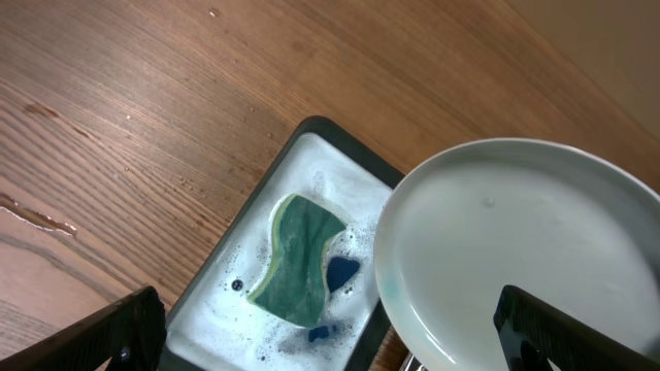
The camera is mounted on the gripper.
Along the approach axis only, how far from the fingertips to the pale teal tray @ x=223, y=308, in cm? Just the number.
16.2
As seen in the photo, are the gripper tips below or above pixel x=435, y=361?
above
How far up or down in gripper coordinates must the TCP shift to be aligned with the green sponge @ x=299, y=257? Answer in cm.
down 13.1
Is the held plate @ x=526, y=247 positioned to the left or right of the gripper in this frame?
right
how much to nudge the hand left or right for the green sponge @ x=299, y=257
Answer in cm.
left 2.9
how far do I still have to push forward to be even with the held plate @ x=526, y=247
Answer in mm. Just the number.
102
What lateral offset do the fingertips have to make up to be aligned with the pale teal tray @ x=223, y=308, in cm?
left 10.2
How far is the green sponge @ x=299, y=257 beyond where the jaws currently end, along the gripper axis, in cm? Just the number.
18.9
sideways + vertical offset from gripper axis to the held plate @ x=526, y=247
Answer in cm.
right 12.5, down 5.6
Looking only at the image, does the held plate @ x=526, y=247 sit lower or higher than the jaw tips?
higher
